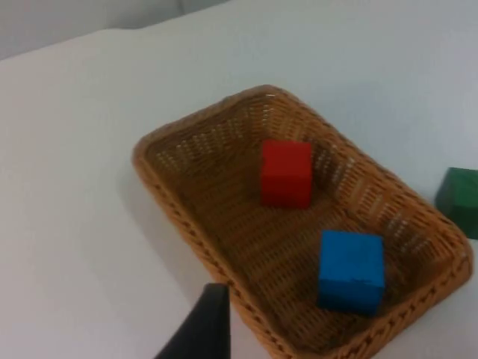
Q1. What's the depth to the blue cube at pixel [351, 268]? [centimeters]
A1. About 37.4 cm

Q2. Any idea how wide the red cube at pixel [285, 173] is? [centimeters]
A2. About 5.0 cm

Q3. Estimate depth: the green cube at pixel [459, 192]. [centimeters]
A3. About 44.0 cm

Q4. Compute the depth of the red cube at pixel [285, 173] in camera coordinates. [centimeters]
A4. About 44.4 cm

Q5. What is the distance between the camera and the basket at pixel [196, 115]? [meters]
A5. About 0.496 m

